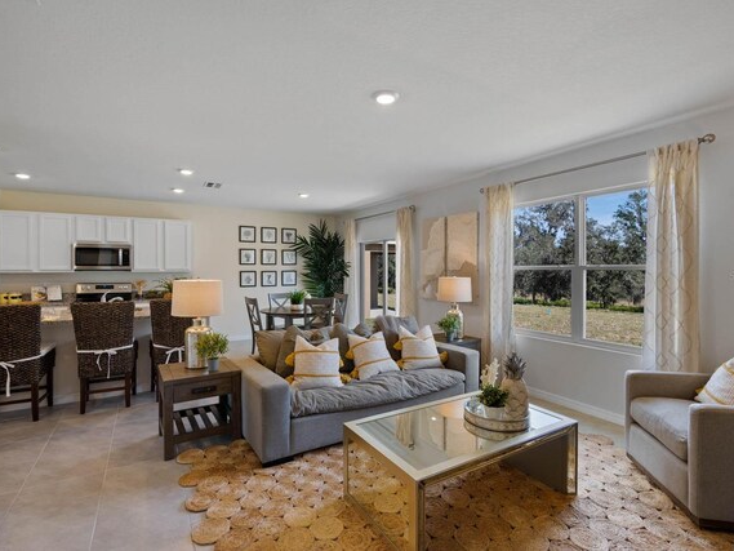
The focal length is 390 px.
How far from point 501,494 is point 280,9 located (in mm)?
2818

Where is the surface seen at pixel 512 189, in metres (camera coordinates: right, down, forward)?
(1.59, -0.94, 4.30)

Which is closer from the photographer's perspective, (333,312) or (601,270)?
(601,270)

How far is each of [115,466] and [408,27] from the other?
324 centimetres

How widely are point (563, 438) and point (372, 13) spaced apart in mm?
2485

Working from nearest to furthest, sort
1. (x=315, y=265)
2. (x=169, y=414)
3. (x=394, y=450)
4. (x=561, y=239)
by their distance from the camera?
(x=394, y=450) → (x=169, y=414) → (x=561, y=239) → (x=315, y=265)

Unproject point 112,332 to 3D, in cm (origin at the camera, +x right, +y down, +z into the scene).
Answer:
(-238, 53, 366)

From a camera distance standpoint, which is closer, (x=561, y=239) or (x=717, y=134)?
(x=717, y=134)

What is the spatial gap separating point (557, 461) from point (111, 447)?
3147 millimetres

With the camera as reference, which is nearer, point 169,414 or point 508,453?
point 508,453

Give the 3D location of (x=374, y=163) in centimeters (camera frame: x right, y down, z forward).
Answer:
(8, -121, 425)

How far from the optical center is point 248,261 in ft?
24.5

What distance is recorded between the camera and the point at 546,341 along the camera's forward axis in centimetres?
410

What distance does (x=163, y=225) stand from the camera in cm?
639

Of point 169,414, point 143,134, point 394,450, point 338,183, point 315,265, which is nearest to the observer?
point 394,450

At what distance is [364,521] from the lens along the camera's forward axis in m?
2.10

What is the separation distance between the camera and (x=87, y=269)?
580 cm

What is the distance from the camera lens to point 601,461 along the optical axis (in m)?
2.74

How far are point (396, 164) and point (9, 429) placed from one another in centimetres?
427

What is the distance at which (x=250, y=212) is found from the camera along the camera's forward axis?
7.44m

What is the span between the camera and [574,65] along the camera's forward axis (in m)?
2.20

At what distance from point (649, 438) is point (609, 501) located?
50 cm

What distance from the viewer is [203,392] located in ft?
9.42
